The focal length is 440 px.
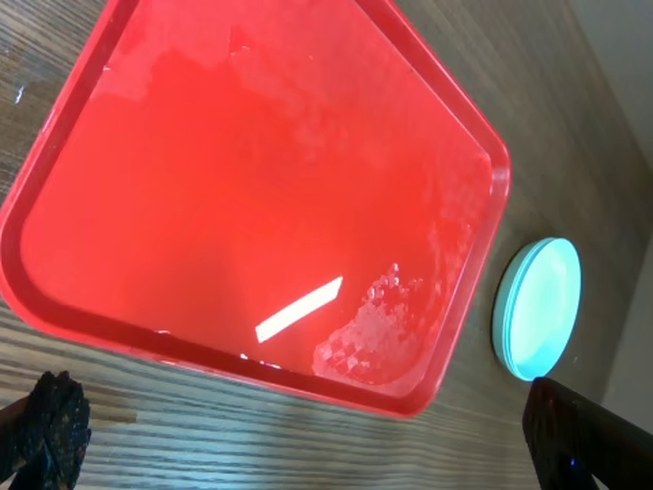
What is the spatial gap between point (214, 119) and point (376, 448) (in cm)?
34.1

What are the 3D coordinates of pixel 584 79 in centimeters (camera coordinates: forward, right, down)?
(60.6, 34.6, -22.2)

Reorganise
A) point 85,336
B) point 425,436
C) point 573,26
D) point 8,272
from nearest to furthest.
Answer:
point 8,272
point 85,336
point 425,436
point 573,26

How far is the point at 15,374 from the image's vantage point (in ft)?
0.732

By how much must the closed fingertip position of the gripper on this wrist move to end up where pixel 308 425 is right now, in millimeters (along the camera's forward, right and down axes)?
(273, -10, 117)

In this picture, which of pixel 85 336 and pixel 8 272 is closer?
pixel 8 272

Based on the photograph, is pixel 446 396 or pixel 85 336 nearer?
pixel 85 336

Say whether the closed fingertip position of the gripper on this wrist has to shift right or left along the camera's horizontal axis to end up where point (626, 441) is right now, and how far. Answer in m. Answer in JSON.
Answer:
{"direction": "right", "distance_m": 0.051}

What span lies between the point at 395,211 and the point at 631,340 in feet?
2.446

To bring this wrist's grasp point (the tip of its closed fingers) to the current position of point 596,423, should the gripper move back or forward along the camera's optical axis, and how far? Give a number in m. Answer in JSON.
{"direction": "back", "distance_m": 0.020}

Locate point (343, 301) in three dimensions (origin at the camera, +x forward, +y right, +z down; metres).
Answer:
(0.368, 0.014, 0.047)

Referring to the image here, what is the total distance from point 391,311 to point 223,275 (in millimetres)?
178

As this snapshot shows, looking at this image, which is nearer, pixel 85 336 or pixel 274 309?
pixel 85 336

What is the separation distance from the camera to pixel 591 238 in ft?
2.311

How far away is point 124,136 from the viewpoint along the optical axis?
0.786ft

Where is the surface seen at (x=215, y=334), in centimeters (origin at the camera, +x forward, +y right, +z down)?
(29.5, -7.5, 6.0)

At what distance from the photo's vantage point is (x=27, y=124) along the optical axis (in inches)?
8.29

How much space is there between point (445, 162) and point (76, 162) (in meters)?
0.320

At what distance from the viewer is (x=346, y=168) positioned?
0.349m

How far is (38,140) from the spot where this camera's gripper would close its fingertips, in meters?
0.189

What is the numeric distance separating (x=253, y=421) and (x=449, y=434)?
28.7 cm

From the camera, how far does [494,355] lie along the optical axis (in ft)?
1.834

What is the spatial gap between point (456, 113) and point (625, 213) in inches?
21.18

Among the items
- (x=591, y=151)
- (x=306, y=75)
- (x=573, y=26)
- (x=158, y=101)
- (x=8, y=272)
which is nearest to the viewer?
(x=8, y=272)

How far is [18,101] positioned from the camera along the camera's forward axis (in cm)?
20.7

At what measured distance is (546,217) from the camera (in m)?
0.593

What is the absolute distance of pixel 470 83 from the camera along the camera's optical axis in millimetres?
442
